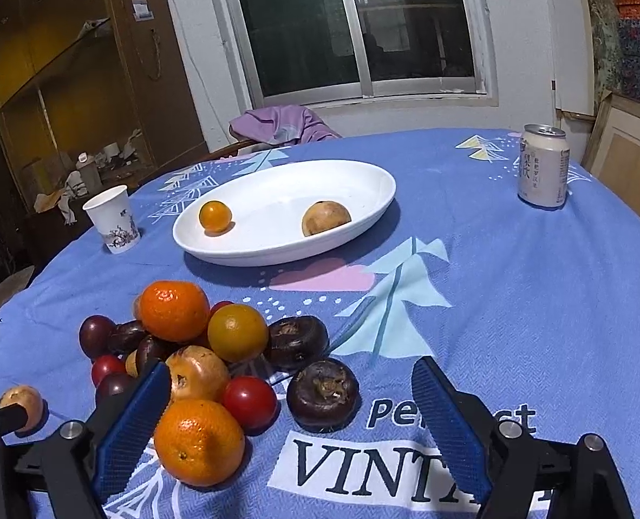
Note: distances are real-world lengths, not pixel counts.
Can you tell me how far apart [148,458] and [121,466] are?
0.431ft

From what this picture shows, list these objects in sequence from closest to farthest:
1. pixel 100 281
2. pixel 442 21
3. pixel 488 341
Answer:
1. pixel 488 341
2. pixel 100 281
3. pixel 442 21

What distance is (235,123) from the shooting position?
4.010 feet

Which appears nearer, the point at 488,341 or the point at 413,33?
the point at 488,341

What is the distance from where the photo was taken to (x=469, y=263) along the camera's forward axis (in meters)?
0.27

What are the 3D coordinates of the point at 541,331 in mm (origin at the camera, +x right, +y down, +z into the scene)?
(157, 48, 193)

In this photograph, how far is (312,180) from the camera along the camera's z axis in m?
0.46

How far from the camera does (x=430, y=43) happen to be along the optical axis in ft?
4.02

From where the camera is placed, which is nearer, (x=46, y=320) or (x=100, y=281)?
(x=46, y=320)

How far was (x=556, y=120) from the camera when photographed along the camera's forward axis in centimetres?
113.3

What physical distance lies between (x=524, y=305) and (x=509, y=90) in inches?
54.39

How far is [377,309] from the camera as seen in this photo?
23.9cm

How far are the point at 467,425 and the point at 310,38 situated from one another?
5.455 ft

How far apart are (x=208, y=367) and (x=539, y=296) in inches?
9.57

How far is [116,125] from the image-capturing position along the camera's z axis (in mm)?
1443

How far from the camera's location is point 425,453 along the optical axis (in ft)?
0.47

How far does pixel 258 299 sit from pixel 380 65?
1439mm

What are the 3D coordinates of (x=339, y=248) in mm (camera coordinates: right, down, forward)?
(19, -10, 322)

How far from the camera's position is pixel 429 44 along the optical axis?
122.7 centimetres

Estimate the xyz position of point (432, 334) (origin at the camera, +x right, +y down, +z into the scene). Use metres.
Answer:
(0.077, 0.050, 0.213)

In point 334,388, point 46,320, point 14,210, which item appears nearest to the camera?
point 334,388

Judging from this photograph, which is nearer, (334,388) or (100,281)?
(334,388)

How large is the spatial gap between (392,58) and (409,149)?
1.05 m
